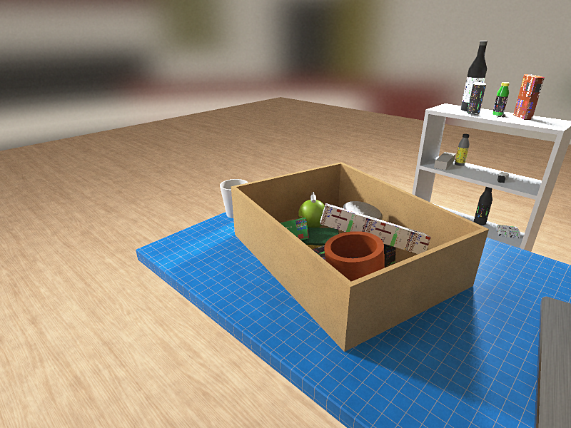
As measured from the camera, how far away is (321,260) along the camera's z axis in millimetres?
551

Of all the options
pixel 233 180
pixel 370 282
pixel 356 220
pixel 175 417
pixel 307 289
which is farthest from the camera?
pixel 175 417

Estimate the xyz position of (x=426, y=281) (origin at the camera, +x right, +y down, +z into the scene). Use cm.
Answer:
(22.4, 10.7, 59.1)

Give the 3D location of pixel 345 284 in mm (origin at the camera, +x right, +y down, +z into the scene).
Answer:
(81, 95, 502)

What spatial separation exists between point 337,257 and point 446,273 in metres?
0.187

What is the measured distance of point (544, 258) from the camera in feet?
2.498

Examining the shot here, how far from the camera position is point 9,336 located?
5.460ft

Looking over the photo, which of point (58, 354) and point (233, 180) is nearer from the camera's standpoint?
point (233, 180)

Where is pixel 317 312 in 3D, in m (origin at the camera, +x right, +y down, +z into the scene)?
(0.052, 0.157, 0.593)

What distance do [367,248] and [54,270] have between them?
2072mm

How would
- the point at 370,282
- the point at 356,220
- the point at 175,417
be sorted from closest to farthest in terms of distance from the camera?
the point at 370,282 → the point at 356,220 → the point at 175,417

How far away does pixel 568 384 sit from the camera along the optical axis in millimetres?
484

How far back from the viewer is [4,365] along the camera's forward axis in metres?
1.522

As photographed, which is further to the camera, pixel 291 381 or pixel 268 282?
pixel 268 282

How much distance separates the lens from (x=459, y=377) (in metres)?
0.508

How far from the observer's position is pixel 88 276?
2.055 m

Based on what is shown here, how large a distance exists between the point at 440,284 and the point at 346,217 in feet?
0.635

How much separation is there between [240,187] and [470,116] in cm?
131.5

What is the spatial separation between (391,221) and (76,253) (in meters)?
2.094

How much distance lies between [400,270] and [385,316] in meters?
0.081

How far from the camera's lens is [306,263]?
23.07 inches

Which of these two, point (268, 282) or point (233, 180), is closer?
point (268, 282)

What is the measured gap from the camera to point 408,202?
762mm
